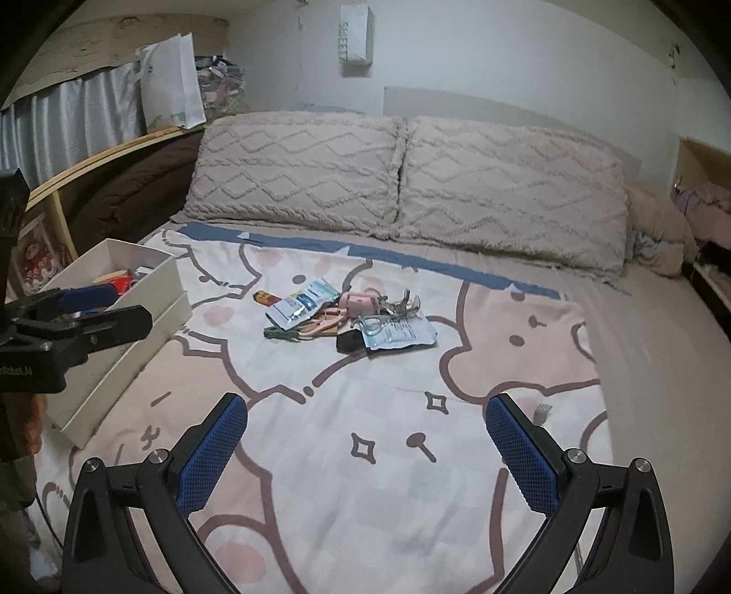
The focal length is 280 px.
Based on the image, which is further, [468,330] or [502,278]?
[502,278]

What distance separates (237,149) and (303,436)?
0.80 m

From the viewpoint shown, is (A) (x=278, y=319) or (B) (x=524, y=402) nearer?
(B) (x=524, y=402)

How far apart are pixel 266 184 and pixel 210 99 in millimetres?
517

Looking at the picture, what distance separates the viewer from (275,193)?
2.196ft

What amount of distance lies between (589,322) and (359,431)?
472 mm

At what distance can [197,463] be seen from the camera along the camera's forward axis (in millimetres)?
66

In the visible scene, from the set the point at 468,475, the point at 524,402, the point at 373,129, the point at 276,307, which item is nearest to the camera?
the point at 468,475

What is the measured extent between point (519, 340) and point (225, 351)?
42.4 centimetres

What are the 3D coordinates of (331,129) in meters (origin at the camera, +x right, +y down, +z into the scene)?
(-0.099, -0.509, 0.653)

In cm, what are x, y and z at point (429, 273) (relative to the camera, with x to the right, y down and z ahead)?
(9.9, -6.8, 44.7)

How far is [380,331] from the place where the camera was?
14.54 inches

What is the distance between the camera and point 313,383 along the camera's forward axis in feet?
1.05

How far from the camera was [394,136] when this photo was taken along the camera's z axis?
666 mm

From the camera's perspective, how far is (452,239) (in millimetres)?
627

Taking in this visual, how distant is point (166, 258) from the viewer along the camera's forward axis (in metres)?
0.36

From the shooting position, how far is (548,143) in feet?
1.76
